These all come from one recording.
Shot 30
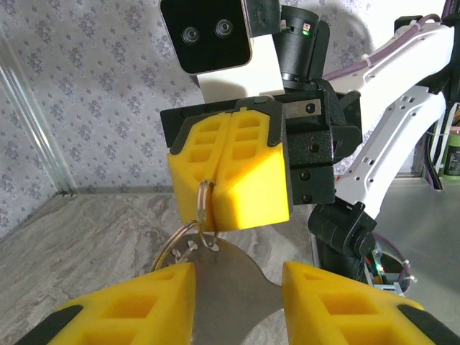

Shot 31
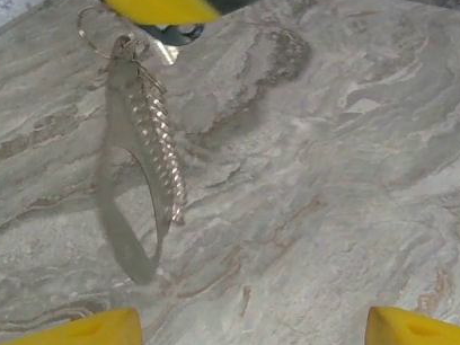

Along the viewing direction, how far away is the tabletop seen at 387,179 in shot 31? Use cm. 37.7 centimetres
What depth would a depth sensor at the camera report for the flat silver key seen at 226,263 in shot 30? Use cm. 10.3 centimetres
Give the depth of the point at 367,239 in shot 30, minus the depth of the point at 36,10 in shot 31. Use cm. -29.4 centimetres
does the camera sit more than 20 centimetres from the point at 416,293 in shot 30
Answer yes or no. yes
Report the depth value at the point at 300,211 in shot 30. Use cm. 63.3 centimetres
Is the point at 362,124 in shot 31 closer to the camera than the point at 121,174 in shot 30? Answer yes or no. yes
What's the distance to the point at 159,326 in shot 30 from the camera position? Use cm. 5.8 centimetres
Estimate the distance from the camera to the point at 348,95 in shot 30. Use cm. 28.0 centimetres
